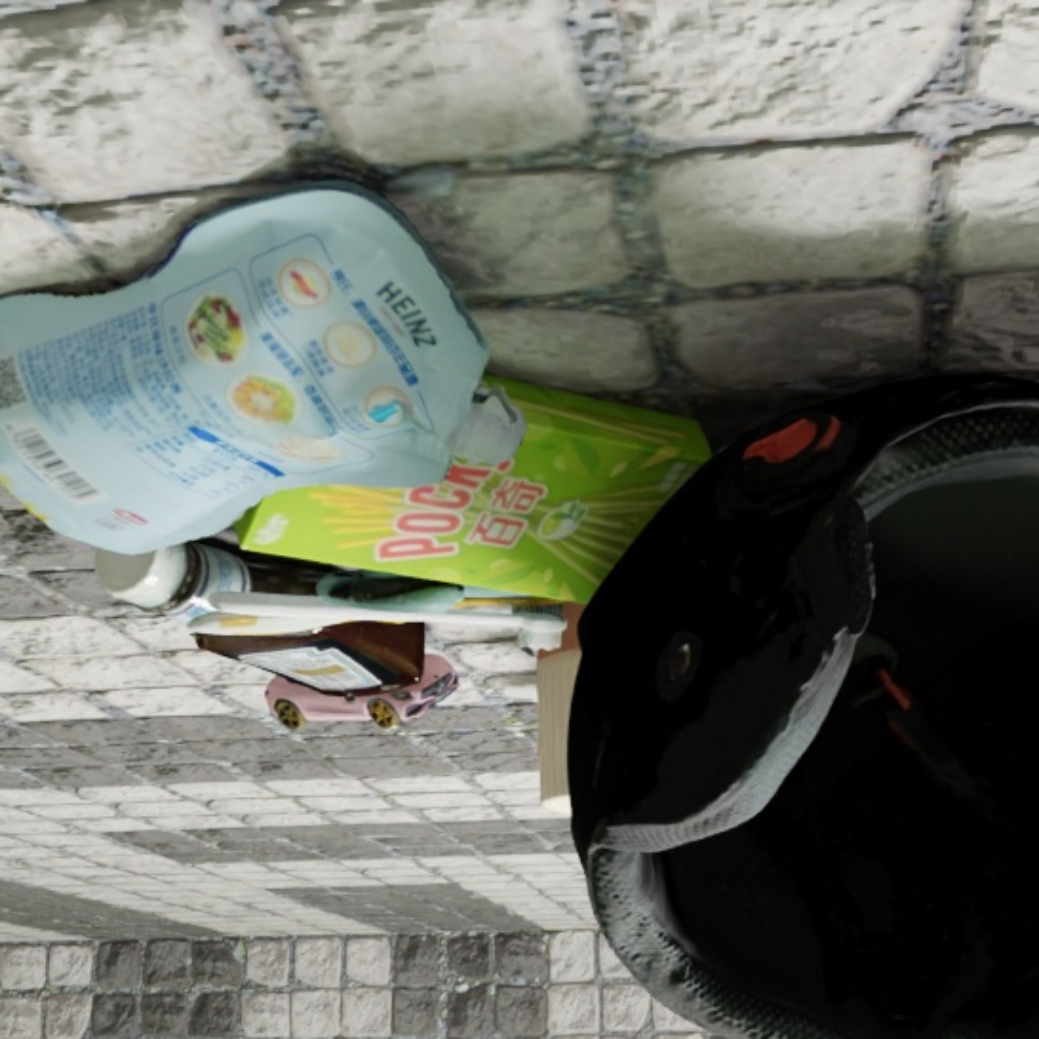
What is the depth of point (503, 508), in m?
0.620
